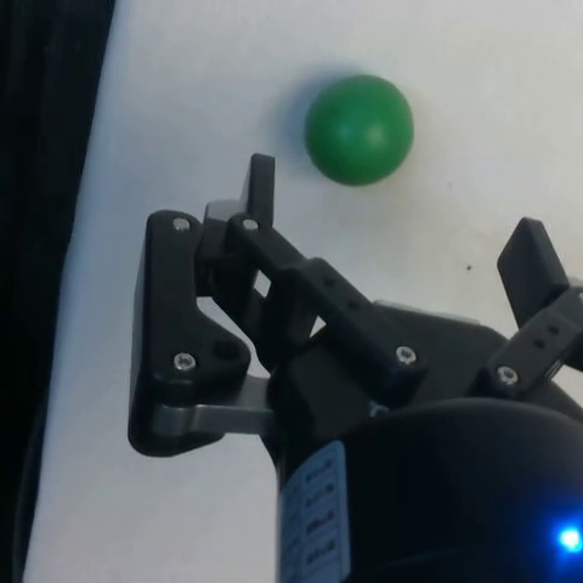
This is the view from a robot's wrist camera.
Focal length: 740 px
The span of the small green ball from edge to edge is 44 mm.
